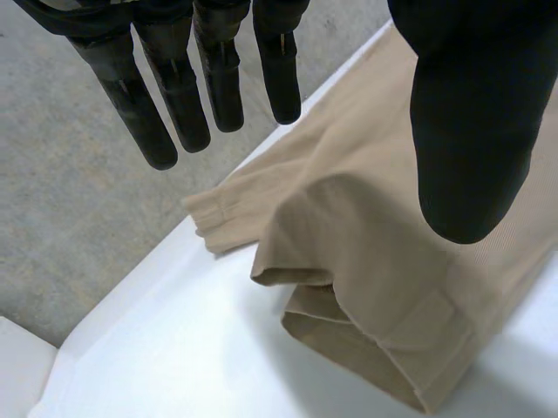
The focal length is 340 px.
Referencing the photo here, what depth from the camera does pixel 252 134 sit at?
660 millimetres

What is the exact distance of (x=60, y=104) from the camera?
0.529 m

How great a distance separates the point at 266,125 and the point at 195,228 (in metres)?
0.253

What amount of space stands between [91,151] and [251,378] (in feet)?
1.557

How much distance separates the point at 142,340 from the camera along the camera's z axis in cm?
39.6

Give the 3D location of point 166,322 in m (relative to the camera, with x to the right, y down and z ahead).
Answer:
(-0.130, 0.128, 0.392)

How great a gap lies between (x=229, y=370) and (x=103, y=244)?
0.419 m

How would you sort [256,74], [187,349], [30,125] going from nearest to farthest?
1. [187,349]
2. [30,125]
3. [256,74]

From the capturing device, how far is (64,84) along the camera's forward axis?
526 millimetres

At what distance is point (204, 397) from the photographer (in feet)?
0.883

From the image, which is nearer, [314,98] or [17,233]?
[17,233]

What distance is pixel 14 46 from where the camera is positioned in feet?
1.624

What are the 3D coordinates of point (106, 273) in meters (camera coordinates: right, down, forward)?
(-0.306, 0.110, 0.601)

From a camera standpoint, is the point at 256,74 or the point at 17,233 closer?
the point at 17,233

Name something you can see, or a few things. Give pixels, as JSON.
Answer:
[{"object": "tan shorts", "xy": [366, 262]}]

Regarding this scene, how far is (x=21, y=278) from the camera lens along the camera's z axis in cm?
55.1

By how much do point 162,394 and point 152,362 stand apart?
0.055m

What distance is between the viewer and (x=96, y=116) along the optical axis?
21.68 inches
